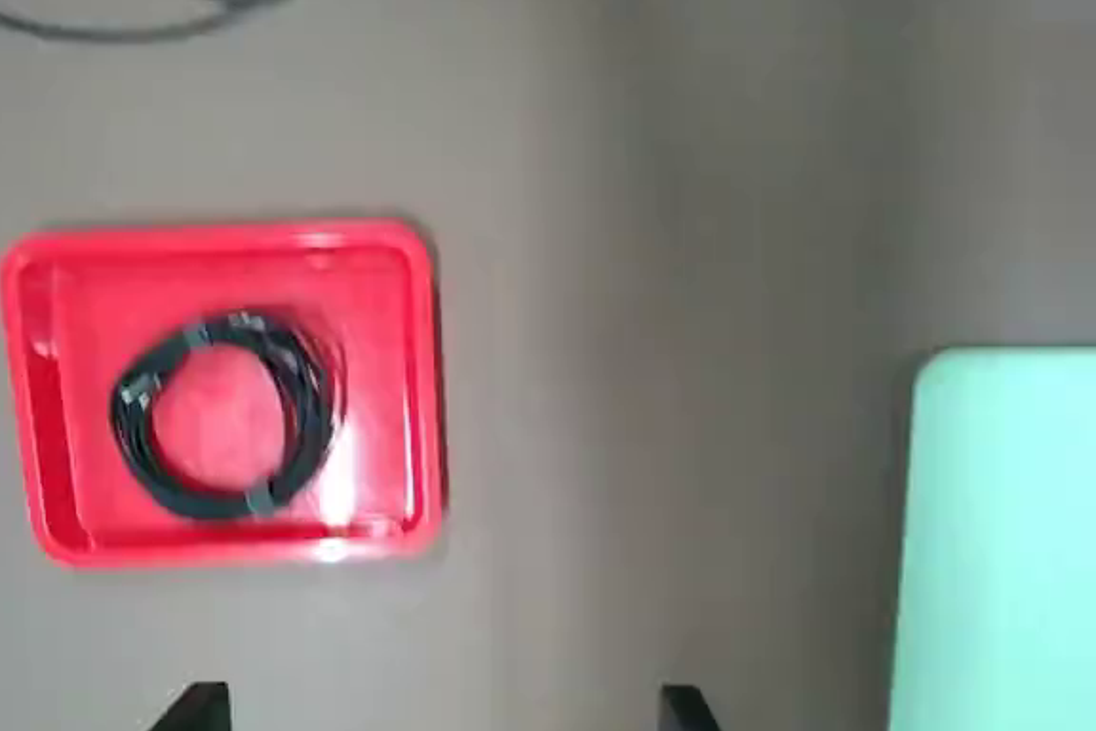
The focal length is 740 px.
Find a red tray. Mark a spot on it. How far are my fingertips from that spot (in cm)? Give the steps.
Where the fingertips would meet: pixel (451, 695), depth ≈ 15.6 cm
Red tray: pixel (411, 398), depth ≈ 61.9 cm
Forward = object depth - fingertip depth = 61.9 - 15.6 = 46.3 cm
Right of the fingertips ≈ -5.7 cm
Down from the fingertips ≈ -9.8 cm
Distance = sqrt(forward^2 + right^2 + down^2) = sqrt(46.3^2 + (-5.7)^2 + (-9.8)^2) = 47.7 cm
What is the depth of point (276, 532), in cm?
63.6
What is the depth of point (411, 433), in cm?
62.4
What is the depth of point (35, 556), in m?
0.64
